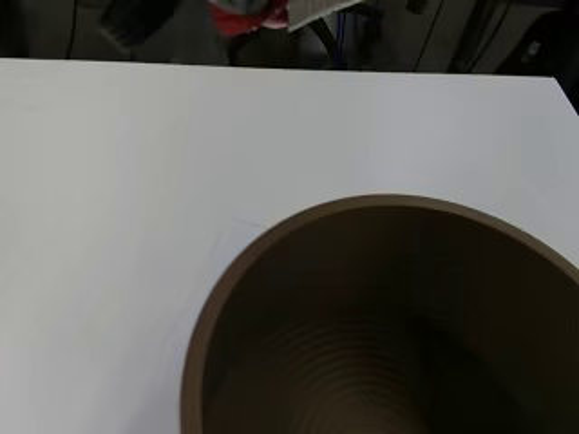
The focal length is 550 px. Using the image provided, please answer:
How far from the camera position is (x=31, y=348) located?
37.5 centimetres

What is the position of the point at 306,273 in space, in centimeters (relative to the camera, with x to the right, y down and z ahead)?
(0.7, 2.7, 26.4)

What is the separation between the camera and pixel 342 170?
0.516 metres

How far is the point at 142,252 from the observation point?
0.433 meters

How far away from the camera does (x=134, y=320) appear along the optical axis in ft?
1.303

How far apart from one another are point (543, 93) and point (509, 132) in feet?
0.307

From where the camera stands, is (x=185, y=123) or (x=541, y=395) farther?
(x=185, y=123)

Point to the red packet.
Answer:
(245, 17)

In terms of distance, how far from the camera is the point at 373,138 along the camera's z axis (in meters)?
0.549

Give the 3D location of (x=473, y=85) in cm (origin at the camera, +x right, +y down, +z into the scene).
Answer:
(20.4, -14.8, 62.3)

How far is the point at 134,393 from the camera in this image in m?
0.366

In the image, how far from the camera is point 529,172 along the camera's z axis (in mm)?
547

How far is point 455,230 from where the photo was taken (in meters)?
0.252

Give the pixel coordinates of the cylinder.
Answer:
(389, 333)

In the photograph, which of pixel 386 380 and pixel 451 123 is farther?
pixel 451 123

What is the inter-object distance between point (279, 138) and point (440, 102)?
0.629 feet

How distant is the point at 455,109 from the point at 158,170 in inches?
12.66

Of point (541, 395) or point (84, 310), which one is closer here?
point (541, 395)

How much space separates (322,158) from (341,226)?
28.2 centimetres
